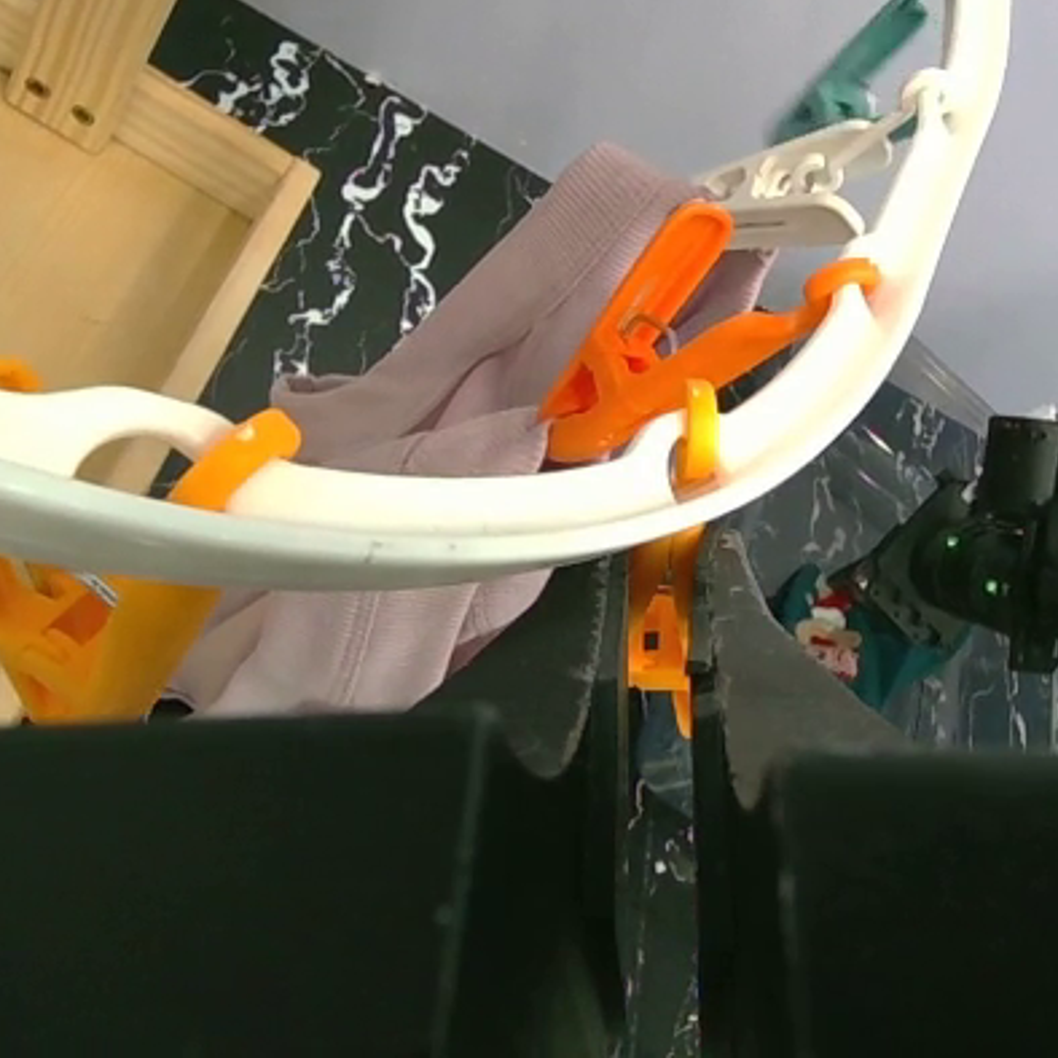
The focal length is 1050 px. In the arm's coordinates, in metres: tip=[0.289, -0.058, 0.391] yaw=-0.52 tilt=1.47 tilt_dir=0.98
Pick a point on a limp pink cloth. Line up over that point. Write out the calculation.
Limp pink cloth: at (511, 358)
Where the gripper would land: (667, 558)
Offset right in the picture ≈ 0.018 m (measured parallel to the ground, though from here the point appears left of the landing spot)
Offset up in the picture ≈ 0.099 m
Picture right, in the arm's axes = (cos(yaw), sin(yaw)) = (cos(-0.52), sin(-0.52)) = (0.868, -0.497)
Picture up, in the arm's axes = (-sin(yaw), cos(yaw)) = (0.497, 0.868)
Move = offset right · picture right + offset up · picture up = 0.018 · (0.868, -0.497) + 0.099 · (0.497, 0.868) = (0.065, 0.077) m
New position = tip + move = (0.289, -0.058) + (0.065, 0.077) = (0.354, 0.019) m
Distance to move = √(0.065² + 0.077²) = 0.101 m
Lined up already (within 0.02 m)? 0.101 ≥ 0.02, so no
